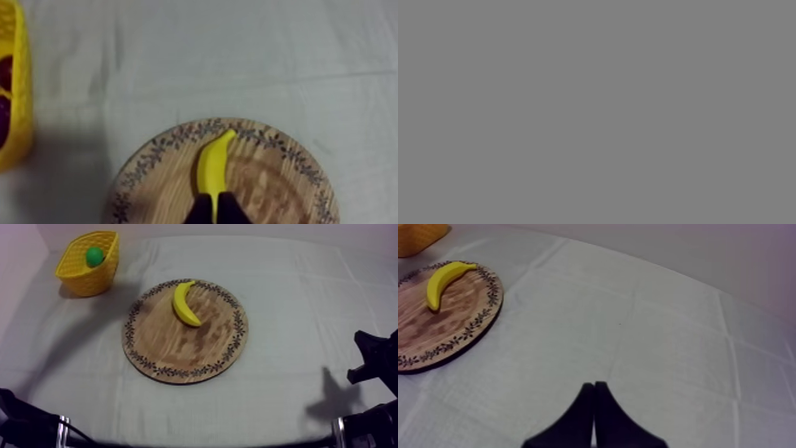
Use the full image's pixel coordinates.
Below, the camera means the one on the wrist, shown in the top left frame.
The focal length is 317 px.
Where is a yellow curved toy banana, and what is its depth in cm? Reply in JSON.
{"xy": [213, 168], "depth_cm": 40.8}
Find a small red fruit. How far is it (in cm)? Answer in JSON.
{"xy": [6, 71], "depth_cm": 37.9}
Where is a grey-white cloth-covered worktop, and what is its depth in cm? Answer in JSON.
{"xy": [260, 45], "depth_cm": 50.2}
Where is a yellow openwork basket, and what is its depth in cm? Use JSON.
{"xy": [19, 111], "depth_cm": 30.9}
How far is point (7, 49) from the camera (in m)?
0.41
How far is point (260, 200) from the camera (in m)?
0.42
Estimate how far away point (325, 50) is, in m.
0.52
